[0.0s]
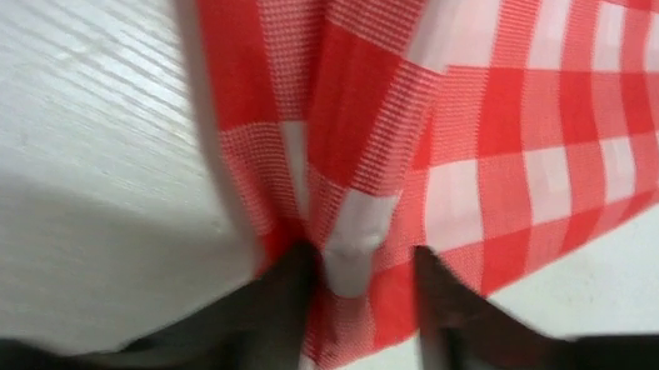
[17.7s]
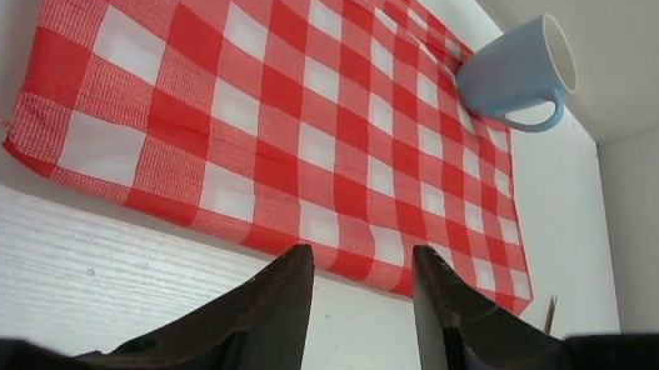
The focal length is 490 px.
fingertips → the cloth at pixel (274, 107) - 18.1 cm
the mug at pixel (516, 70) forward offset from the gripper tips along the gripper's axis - 30.9 cm
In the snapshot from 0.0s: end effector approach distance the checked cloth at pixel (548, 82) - 8.6 cm
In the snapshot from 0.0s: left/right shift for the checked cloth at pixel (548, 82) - right: 7.3 cm
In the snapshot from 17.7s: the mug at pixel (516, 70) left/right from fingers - right: 13.0 cm
